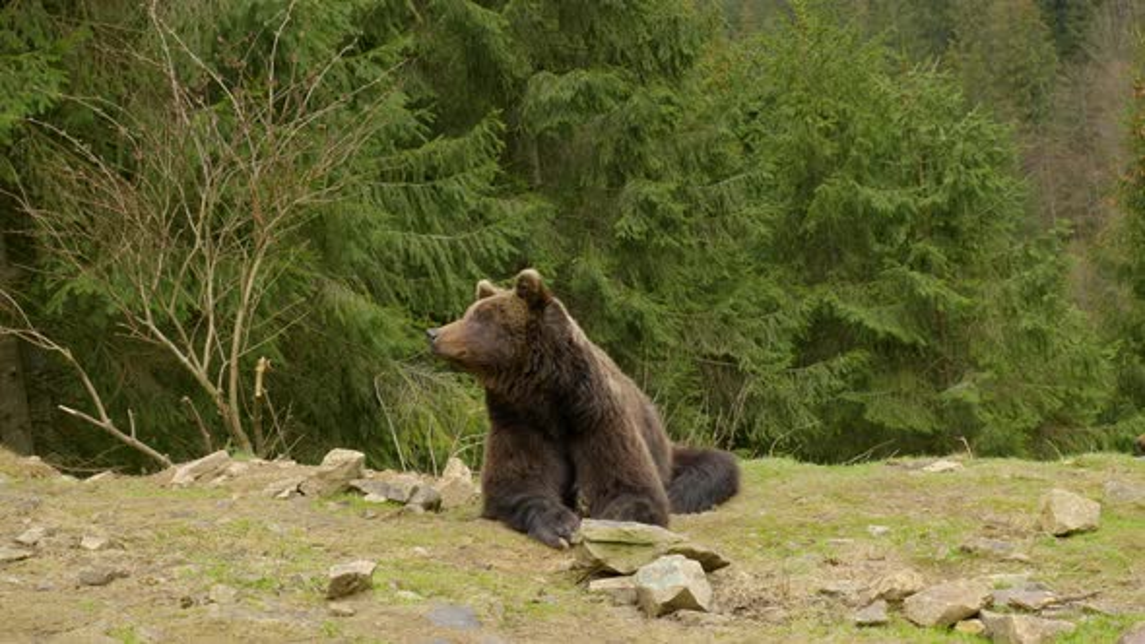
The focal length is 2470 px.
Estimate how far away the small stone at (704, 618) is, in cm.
885.2
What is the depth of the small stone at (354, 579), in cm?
871.1
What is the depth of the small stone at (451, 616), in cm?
843.7
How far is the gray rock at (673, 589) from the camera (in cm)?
902.3
